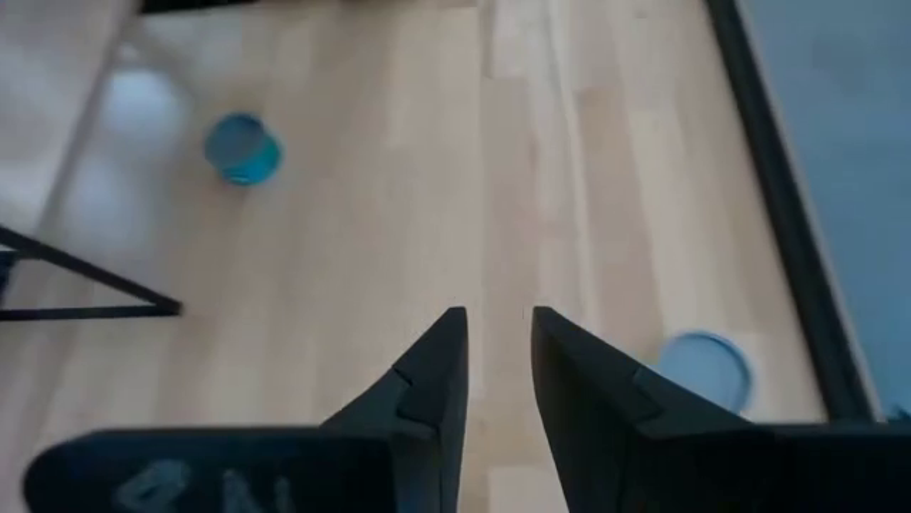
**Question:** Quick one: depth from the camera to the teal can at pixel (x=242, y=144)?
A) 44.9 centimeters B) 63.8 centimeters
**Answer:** A

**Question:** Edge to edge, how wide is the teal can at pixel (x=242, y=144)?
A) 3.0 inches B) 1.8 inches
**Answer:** A

